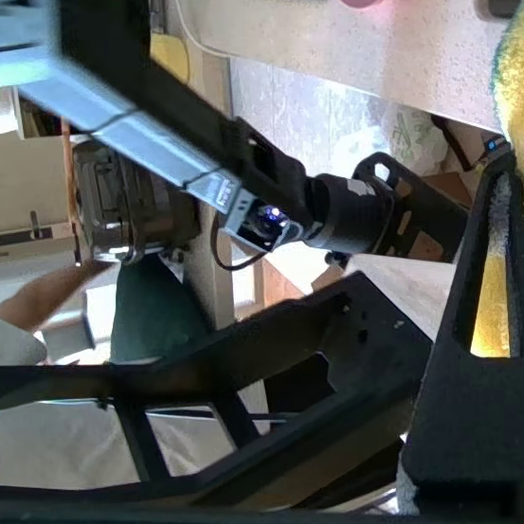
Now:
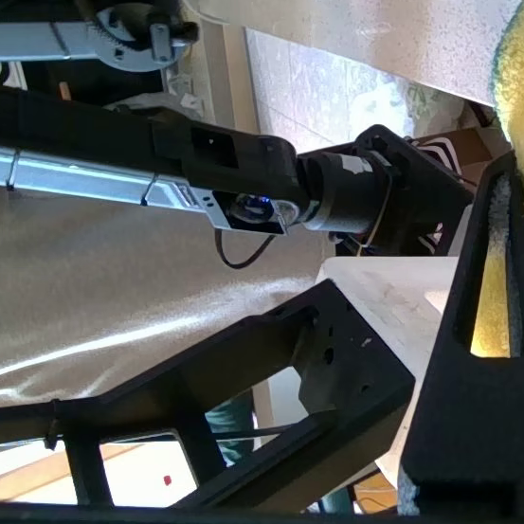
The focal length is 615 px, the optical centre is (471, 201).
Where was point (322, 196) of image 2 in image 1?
[327, 217]
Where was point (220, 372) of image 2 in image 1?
[254, 352]
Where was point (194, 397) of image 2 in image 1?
[229, 375]
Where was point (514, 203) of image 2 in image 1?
on the gripper
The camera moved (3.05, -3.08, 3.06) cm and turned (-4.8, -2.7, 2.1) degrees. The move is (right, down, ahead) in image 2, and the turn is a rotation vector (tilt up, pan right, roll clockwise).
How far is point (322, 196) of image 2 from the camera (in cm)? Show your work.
In image 1: (327, 217)
Lens distortion: small
Without the rotation = (327, 217) rotated by (4.8, 2.7, -2.1) degrees = (357, 170)
Shift in x = 357 − 322 = 35 px
Pixels from centre = 357 − 471 = -114 px
Depth = (focal length × move right − pixels from centre × move ahead) ÷ shift = (615 × 3.05 − (-114) × 3.06) ÷ 35 = (1875.75 − (-348.84)) ÷ 35 = 2224.59 ÷ 35 = 63.6 cm
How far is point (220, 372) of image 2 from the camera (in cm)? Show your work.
In image 1: (254, 352)
Lens distortion: small
Without the rotation = (254, 352) rotated by (4.8, 2.7, -2.1) degrees = (294, 304)
Shift in x = 294 − 220 = 74 px
Pixels from centre = 294 − 471 = -177 px
Depth = (focal length × move right − pixels from centre × move ahead) ÷ shift = (615 × 3.05 − (-177) × 3.06) ÷ 74 = (1875.75 − (-541.62)) ÷ 74 = 2417.37 ÷ 74 = 32.7 cm
